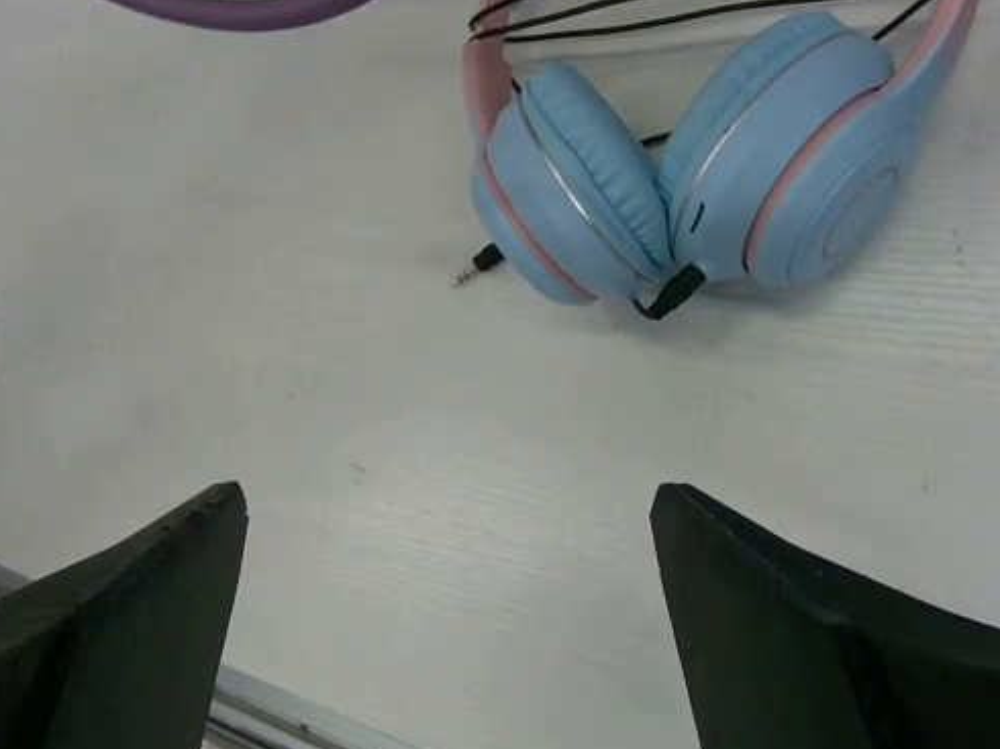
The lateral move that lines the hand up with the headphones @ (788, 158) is 9.7 centimetres to the right.
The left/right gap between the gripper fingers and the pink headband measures 15.3 centimetres to the right.
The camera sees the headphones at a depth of 22.7 centimetres.
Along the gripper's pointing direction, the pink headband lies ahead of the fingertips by 15.9 centimetres.
